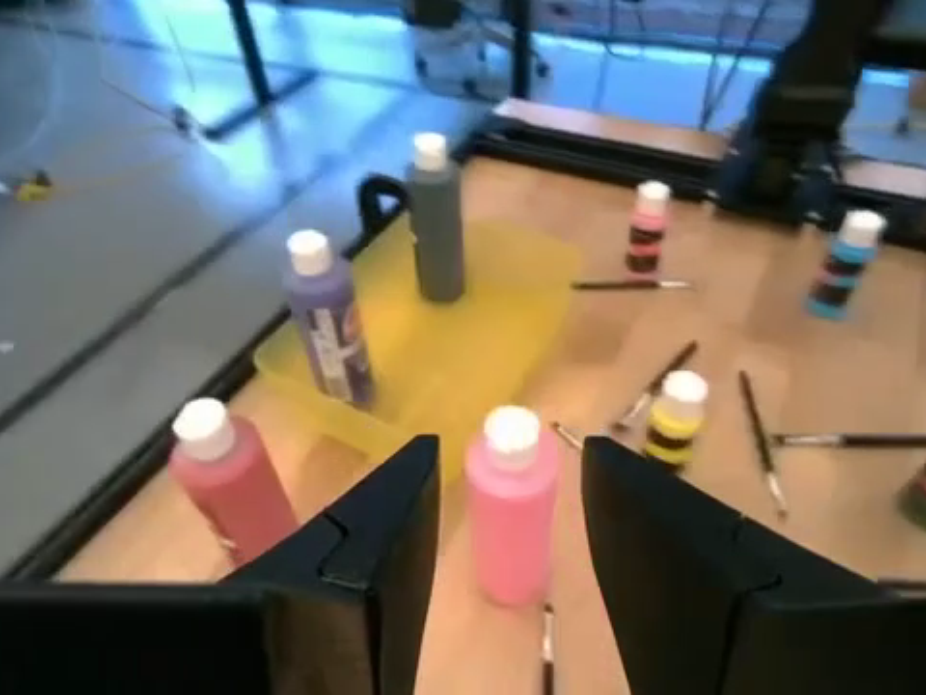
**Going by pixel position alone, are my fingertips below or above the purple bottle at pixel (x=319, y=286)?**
Below.

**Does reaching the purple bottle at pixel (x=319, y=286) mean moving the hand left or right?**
Left.

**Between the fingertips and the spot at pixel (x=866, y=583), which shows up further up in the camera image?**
The fingertips.

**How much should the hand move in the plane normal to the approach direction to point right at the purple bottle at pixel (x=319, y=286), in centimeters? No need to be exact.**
Left: 10 centimeters / down: 5 centimeters.

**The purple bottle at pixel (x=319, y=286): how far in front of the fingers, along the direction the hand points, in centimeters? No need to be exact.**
33 centimeters.

